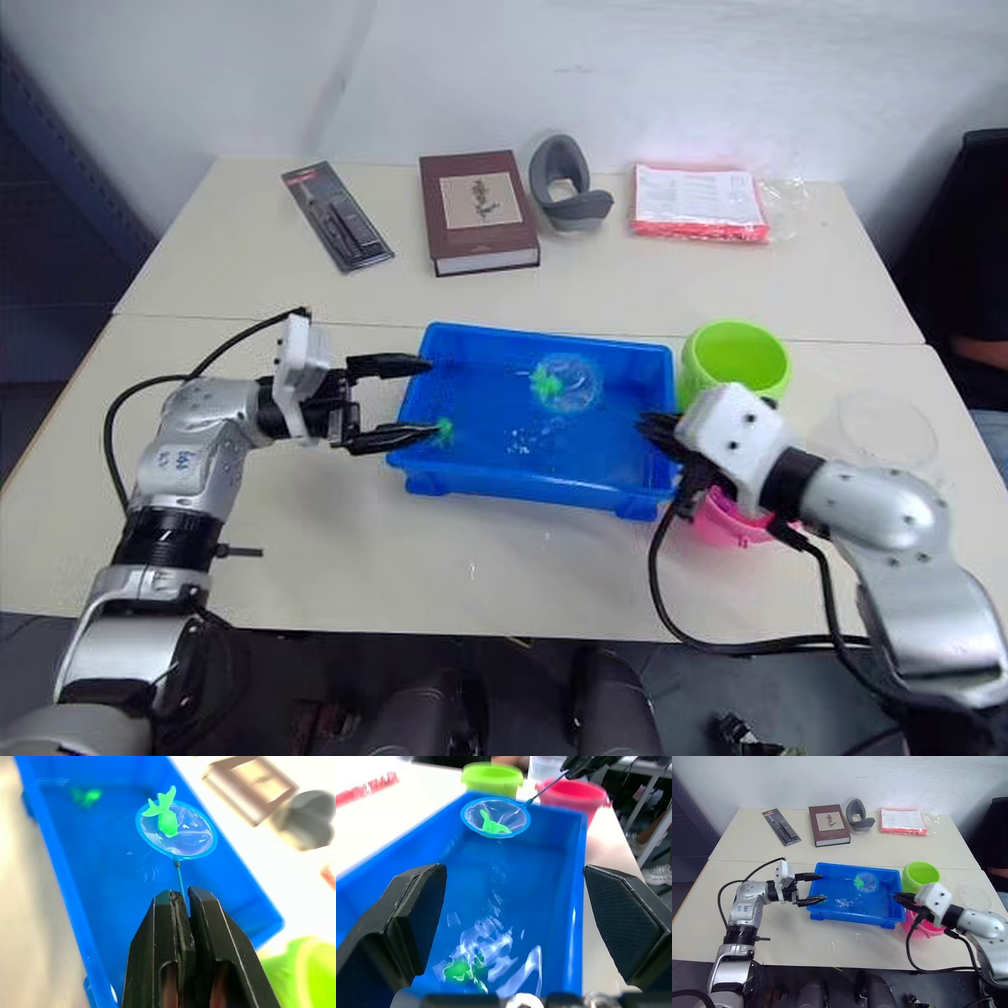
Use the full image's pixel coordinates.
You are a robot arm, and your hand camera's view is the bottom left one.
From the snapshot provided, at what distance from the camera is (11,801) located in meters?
0.222

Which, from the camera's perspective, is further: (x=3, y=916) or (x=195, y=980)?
(x=3, y=916)

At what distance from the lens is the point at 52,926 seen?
186 mm

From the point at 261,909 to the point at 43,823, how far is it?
223mm

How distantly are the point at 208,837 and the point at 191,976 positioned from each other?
143 mm

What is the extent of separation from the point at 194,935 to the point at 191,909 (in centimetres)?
1.1

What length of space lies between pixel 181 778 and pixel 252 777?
29.1 cm

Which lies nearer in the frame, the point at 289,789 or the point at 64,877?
the point at 64,877

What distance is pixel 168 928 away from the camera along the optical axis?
0.209ft

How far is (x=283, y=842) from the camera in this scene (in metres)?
0.410

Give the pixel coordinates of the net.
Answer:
(178, 830)

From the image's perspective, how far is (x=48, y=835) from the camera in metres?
0.158

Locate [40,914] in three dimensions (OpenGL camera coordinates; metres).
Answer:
(-0.118, -0.032, -0.187)

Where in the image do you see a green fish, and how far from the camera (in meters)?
[163,812], 0.185 meters

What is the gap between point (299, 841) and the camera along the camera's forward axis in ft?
1.402

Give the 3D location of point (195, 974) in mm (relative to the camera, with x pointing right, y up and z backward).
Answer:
(8, -29, -62)

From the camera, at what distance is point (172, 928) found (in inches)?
2.50

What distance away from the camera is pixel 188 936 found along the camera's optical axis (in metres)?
0.064

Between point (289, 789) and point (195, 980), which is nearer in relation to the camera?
point (195, 980)
